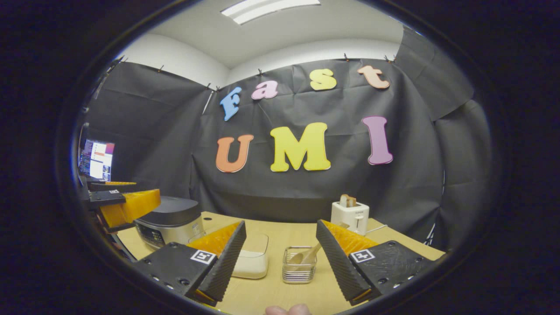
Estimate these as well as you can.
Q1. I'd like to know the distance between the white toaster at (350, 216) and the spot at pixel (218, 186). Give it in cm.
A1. 86.3 centimetres

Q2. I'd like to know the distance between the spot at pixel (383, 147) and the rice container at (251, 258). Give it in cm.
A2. 78.7 centimetres

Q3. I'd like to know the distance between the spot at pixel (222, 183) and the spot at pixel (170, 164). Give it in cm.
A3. 53.5 centimetres

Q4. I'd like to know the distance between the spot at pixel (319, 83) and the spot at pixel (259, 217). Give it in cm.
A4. 110.7 centimetres

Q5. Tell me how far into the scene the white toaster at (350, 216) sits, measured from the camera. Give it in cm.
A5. About 47.1 centimetres from the camera.

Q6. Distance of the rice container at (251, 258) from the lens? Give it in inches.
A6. The depth is 12.0 inches.

